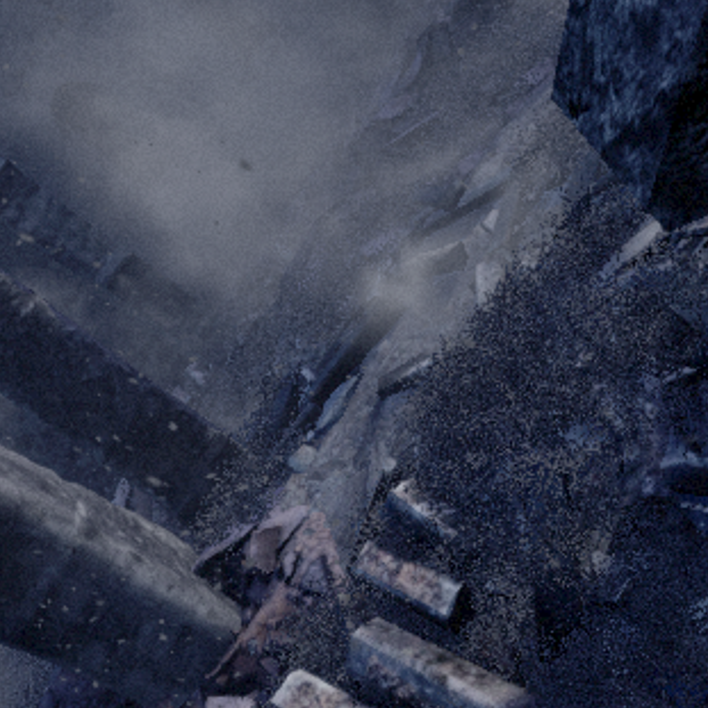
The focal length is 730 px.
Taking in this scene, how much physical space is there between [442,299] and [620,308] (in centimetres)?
268

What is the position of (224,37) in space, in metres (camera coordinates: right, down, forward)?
(-2.22, -5.35, 12.37)

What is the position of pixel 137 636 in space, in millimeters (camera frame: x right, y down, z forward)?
(-1523, 1986, 4997)

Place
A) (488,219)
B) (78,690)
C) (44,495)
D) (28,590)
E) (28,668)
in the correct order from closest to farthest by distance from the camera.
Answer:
(28,590)
(44,495)
(78,690)
(488,219)
(28,668)

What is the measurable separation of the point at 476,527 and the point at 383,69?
10.7m

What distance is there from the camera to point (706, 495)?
3.09 m

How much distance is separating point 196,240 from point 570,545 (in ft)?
31.9

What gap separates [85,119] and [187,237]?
7.85 feet

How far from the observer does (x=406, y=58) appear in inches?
425

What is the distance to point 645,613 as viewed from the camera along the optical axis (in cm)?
299

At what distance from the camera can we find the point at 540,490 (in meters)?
3.64

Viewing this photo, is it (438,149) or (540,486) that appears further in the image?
(438,149)

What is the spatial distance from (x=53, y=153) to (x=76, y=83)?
3.88 ft

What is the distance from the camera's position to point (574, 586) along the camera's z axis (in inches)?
127

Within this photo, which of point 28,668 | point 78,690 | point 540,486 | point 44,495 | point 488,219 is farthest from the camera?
point 28,668

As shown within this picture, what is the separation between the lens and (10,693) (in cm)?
853

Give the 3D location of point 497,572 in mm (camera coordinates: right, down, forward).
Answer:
(675, 1044, 3481)

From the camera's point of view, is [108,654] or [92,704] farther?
[92,704]

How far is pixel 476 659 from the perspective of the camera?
11.3 feet

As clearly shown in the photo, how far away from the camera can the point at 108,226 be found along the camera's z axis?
37.2ft

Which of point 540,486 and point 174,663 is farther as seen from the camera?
point 174,663

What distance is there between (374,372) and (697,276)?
3343 mm

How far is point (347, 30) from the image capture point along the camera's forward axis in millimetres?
13090
